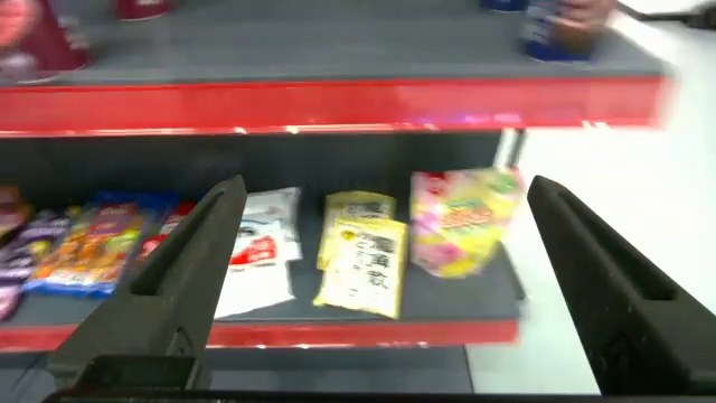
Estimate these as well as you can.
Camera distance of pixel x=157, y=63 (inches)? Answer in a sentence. Pixel x=157, y=63 is at a depth of 12.7 in.
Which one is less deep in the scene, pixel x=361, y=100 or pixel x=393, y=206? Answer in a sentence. Looking at pixel x=361, y=100 and pixel x=393, y=206, the camera sits closer to pixel x=361, y=100.
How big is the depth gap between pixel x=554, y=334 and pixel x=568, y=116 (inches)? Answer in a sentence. The difference in camera distance, pixel x=554, y=334 minus pixel x=568, y=116, is 35.1 in.
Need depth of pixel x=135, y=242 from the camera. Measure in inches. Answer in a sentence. From the lens, pixel x=135, y=242 is about 27.4 in away.
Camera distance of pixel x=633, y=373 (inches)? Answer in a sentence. Measured from the camera, pixel x=633, y=373 is 3.0 in away.
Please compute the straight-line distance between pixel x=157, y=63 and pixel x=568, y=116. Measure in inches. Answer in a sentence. A straight line from pixel x=157, y=63 to pixel x=568, y=116 would be 14.0 in long.
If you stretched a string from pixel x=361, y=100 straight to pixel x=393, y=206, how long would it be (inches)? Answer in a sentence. The distance of pixel x=361, y=100 from pixel x=393, y=206 is about 19.4 in.
